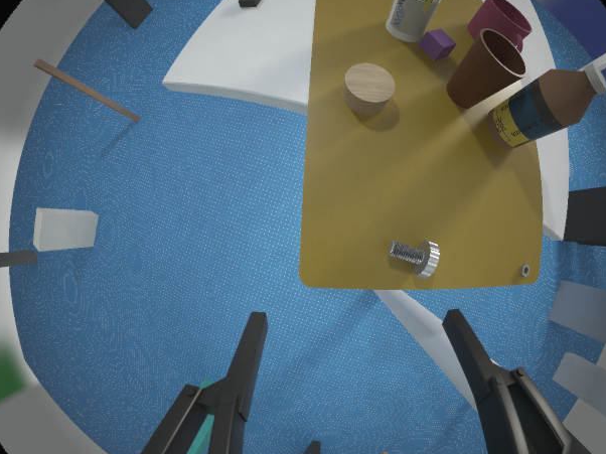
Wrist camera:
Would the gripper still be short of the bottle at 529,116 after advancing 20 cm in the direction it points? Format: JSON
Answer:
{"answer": false}
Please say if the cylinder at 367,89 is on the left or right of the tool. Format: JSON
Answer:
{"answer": "right"}
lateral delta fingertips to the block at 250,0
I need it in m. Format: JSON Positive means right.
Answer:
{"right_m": -0.131}
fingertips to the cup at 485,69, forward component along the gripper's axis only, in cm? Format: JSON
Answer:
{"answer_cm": 13.1}
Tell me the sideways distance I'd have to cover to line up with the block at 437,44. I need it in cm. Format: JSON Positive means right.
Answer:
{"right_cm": 13.2}
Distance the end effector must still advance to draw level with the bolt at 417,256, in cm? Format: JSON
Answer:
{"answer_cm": 10.6}
